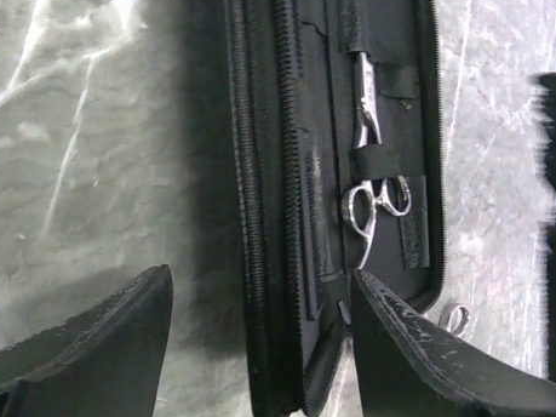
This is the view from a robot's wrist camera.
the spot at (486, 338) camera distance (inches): 16.7
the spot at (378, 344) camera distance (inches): 4.2
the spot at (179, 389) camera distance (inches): 7.4
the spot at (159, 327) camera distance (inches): 5.2
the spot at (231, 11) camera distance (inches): 6.0
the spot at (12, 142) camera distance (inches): 5.9
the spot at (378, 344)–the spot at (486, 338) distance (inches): 14.1
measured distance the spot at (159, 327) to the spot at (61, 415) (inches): 2.2
